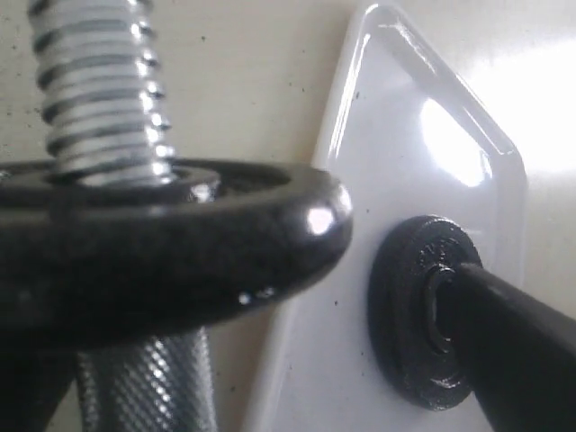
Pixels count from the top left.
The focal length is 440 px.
plate position in the image: (409, 334)
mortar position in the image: not in frame
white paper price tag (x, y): not visible
tray (x, y): (378, 135)
can see the knurled bar: true
